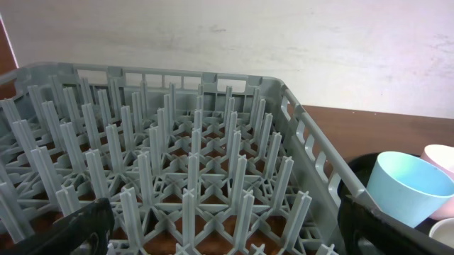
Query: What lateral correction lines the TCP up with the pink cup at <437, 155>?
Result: About 28 cm to the right, I think.
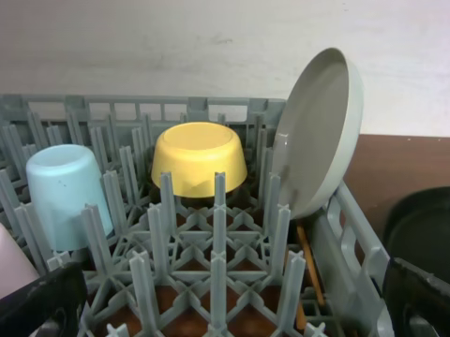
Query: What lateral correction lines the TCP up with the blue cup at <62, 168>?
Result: About 15 cm to the left, I think.
